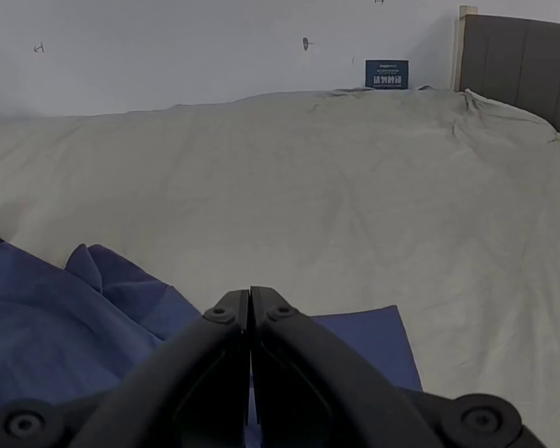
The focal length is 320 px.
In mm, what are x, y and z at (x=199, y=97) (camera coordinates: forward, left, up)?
(1014, 278, 426)

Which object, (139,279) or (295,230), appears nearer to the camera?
(139,279)

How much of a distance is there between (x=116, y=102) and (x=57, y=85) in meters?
0.26

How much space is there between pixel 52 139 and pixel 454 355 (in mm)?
977

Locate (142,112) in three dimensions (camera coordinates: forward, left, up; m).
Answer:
(0.903, 0.432, 0.338)

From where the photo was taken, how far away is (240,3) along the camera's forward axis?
849mm

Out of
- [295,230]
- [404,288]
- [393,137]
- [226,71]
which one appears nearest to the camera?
[404,288]

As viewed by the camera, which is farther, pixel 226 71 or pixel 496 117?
pixel 226 71

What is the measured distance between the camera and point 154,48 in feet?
2.94

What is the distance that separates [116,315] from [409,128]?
2.237 feet

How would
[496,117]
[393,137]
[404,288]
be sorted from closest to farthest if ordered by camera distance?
[404,288] → [393,137] → [496,117]

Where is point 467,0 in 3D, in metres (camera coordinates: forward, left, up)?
(0.895, -0.758, 0.802)

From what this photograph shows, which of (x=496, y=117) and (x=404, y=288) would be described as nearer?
(x=404, y=288)

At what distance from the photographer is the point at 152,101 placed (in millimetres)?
999

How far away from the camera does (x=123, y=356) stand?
0.26 meters

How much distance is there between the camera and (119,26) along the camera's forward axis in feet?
2.73

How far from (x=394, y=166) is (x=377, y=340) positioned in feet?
1.15

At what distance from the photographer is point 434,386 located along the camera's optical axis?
242 millimetres

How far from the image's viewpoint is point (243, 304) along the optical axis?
0.341 feet

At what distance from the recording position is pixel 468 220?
0.41m

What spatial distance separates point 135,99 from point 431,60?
3.652 ft

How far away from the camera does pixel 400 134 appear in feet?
2.16

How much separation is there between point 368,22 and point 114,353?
1141mm
